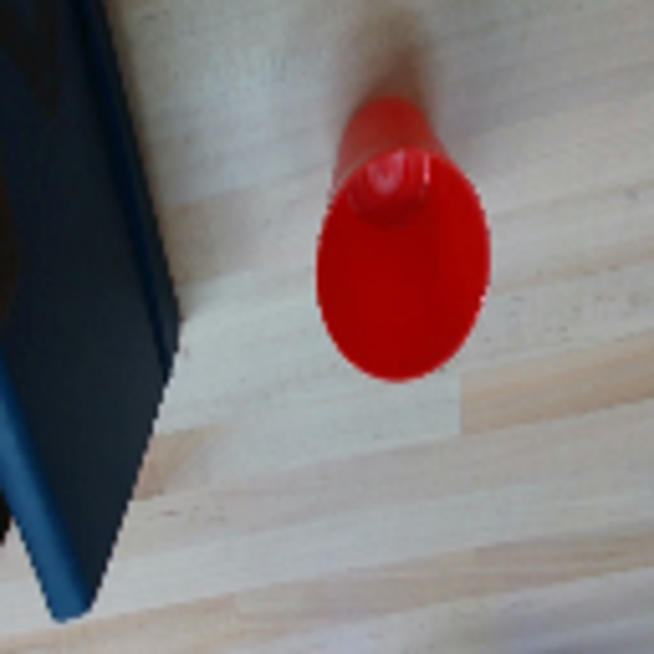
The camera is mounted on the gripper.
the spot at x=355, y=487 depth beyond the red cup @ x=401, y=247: 8.4 cm.
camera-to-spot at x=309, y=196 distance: 32.4 cm.
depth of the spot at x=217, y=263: 33.5 cm.
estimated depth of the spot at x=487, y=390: 36.5 cm.
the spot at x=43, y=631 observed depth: 43.9 cm.
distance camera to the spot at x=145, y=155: 31.1 cm.
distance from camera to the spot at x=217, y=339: 35.2 cm.
